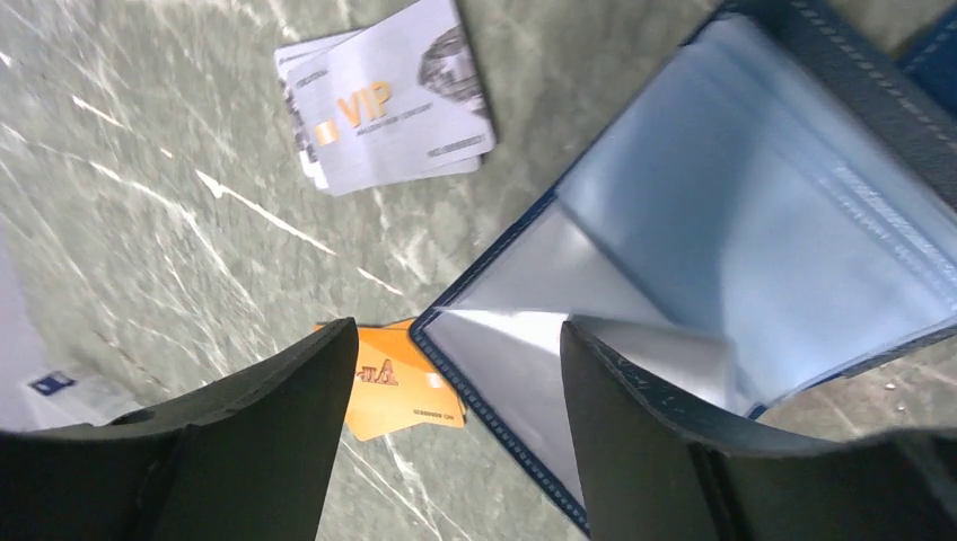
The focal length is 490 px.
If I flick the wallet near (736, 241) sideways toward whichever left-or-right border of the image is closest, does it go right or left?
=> right
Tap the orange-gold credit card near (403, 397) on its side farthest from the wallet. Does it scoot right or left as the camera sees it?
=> right
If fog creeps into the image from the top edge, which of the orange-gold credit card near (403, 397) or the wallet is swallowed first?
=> the wallet
